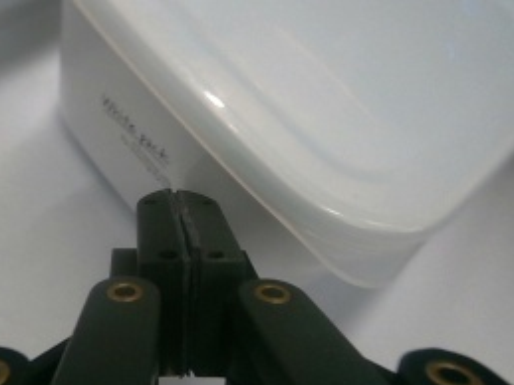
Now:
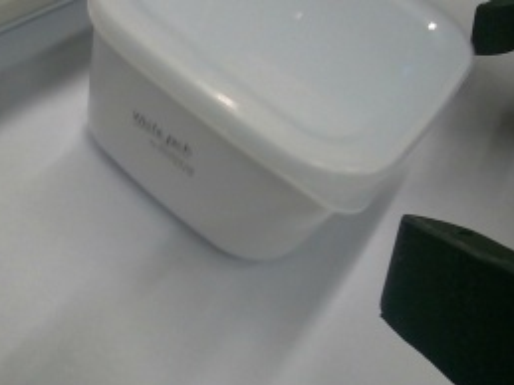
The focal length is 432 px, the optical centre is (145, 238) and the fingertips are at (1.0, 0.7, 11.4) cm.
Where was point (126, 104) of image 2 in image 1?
[96, 85]
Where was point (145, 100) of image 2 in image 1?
[118, 84]
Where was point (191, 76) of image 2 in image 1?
[175, 67]
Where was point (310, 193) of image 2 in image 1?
[308, 244]
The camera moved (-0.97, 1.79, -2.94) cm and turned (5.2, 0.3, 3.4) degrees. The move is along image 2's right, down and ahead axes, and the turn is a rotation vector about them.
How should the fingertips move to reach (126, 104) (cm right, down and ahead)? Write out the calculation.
In image 1: (96, 85)
Lens distortion: small
Without the rotation = (96, 85) rotated by (-5.2, -0.3, -3.4) degrees = (87, 131)
Shift in x = 87 − 126 = -39 px
Pixels from centre = 87 − 145 = -58 px
Depth = (focal length × move right − pixels from centre × move ahead) ÷ shift = (432 × (-0.97) − (-58) × (-2.94)) ÷ (-39) = (-419.04 − 170.52) ÷ (-39) = -589.56 ÷ (-39) = 15.1 cm
Right of the camera = (x − centre x) × depth ÷ focal length = (126 − 145) × 15.1 ÷ 432 = -0.7 cm
Down from the camera = (y − centre y) × depth ÷ focal length = (104 − 238) × 15.1 ÷ 432 = -4.7 cm
From the fingertips = (right, down, depth) − fingertips = (-0.7, -4.7, 15.1) − (1.0, 0.7, 11.4) = (-1.7, -5.4, 3.7) cm
Would the fingertips close on that exact spot? no
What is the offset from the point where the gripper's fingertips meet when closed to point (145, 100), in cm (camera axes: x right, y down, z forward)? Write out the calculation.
In image 1: (118, 84)
Lens distortion: small
Without the rotation = (118, 84) rotated by (-5.2, -0.3, -3.4) degrees = (109, 129)
Shift in x = 109 − 145 = -36 px
Pixels from centre = 109 − 145 = -36 px
Depth = (focal length × move right − pixels from centre × move ahead) ÷ shift = (432 × (-0.97) − (-36) × (-2.94)) ÷ (-36) = (-419.04 − 105.84) ÷ (-36) = -524.88 ÷ (-36) = 14.6 cm
Right of the camera = (x − centre x) × depth ÷ focal length = (145 − 145) × 14.6 ÷ 432 = 0.0 cm
Down from the camera = (y − centre y) × depth ÷ focal length = (100 − 238) × 14.6 ÷ 432 = -4.7 cm
From the fingertips = (right, down, depth) − fingertips = (0.0, -4.7, 14.6) − (1.0, 0.7, 11.4) = (-1.0, -5.4, 3.2) cm
Would the fingertips close on that exact spot? no
